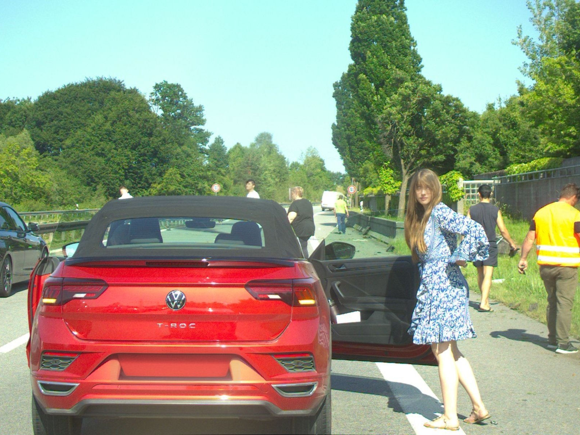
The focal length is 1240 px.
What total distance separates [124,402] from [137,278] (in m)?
0.68

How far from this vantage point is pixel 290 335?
688cm

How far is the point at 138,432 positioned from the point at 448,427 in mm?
2028

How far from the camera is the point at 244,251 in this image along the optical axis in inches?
283

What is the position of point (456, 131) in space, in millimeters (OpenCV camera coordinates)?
(7054, -3631, 52804)

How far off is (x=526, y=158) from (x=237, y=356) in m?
40.7

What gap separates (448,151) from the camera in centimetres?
5370

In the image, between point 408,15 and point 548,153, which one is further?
point 408,15

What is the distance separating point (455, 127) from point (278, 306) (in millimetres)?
46653

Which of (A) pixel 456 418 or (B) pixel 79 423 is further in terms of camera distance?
(A) pixel 456 418

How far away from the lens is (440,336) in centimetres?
802

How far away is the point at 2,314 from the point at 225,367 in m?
9.64

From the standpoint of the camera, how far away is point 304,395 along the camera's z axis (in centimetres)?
684

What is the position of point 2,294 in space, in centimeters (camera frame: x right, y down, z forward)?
(-437, 117, 1882)

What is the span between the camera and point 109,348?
271 inches

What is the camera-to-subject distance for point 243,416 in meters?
6.86

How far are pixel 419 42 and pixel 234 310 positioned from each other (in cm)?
5839

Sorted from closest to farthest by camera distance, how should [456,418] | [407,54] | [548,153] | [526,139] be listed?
[456,418]
[548,153]
[526,139]
[407,54]

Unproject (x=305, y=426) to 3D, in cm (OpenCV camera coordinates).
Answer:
(9, 121, 722)

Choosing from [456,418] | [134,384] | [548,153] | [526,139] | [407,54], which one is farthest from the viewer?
[407,54]

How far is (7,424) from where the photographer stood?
8340 mm

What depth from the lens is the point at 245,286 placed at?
269 inches

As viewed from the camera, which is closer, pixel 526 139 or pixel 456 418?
pixel 456 418
